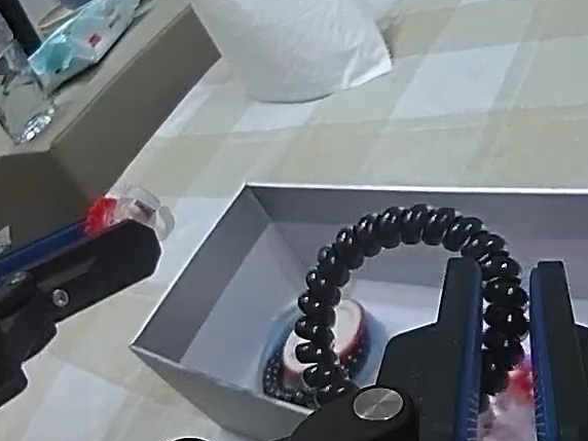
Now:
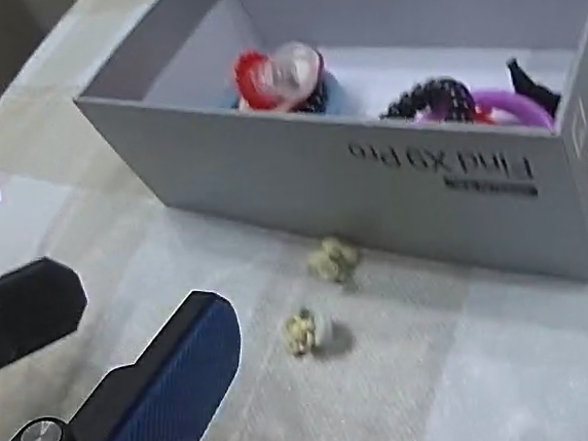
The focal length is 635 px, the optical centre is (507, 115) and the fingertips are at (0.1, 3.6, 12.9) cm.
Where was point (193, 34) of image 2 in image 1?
[236, 271]
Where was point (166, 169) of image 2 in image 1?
[217, 406]
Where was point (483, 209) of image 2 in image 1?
out of view
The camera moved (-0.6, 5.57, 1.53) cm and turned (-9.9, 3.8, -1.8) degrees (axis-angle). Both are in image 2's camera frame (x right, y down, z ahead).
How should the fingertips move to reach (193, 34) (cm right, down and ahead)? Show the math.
Match in image 1: (236, 271)
Lens distortion: too large to triangulate
Depth by eye ~ 24.6 cm
Right of the camera ~ -13.4 cm
Down from the camera ~ -3.5 cm
From the fingertips = (right, down, depth) - fingertips = (-13.4, -3.5, 24.6) - (0.1, 3.6, 12.9) = (-13.5, -7.1, 11.7) cm
Between the fingers? no
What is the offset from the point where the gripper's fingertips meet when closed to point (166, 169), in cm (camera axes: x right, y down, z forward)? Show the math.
Match in image 1: (217, 406)
Lens distortion: too large to triangulate
Depth by eye ~ 20.4 cm
Right of the camera ~ -12.3 cm
Down from the camera ~ 1.9 cm
From the fingertips = (right, down, depth) - fingertips = (-12.3, 1.9, 20.4) - (0.1, 3.6, 12.9) = (-12.4, -1.7, 7.5) cm
Between the fingers? no
